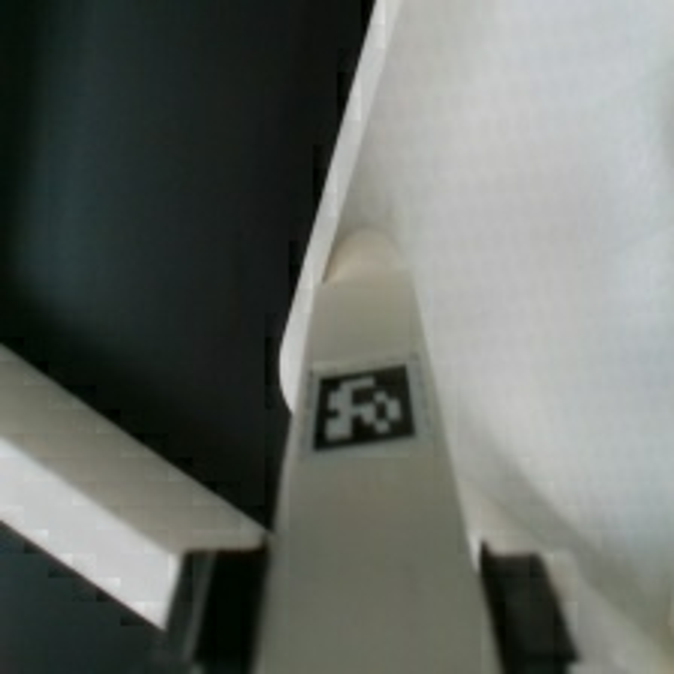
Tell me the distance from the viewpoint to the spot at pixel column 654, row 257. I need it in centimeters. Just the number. 17.5
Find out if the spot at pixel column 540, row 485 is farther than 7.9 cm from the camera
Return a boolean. True
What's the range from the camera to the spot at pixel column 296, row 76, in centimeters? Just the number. 17.0
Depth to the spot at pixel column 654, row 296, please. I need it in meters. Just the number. 0.178
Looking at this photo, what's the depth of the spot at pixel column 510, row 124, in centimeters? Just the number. 16.8
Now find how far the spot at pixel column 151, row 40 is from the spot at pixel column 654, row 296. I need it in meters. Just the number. 0.192
